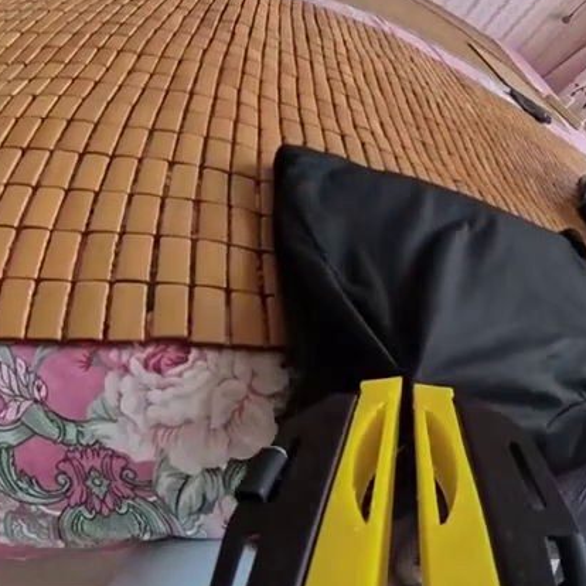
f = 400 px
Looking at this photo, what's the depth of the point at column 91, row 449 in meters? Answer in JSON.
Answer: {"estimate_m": 0.201}
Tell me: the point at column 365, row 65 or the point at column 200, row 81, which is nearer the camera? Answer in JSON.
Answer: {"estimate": "point at column 200, row 81"}
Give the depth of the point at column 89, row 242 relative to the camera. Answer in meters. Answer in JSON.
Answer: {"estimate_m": 0.269}
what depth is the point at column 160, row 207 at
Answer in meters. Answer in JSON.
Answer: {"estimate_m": 0.306}
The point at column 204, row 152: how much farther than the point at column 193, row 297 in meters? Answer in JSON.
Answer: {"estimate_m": 0.092}
